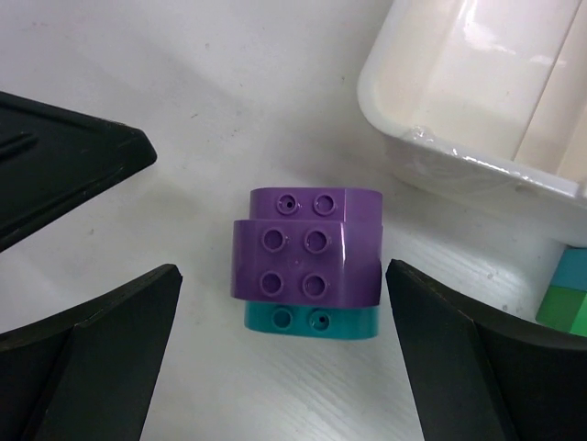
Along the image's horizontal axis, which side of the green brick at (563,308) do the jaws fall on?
Left
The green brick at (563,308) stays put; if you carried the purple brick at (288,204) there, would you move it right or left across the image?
Right
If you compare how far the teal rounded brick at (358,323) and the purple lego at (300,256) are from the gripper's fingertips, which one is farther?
The teal rounded brick
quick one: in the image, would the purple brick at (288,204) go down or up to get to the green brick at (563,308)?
Down
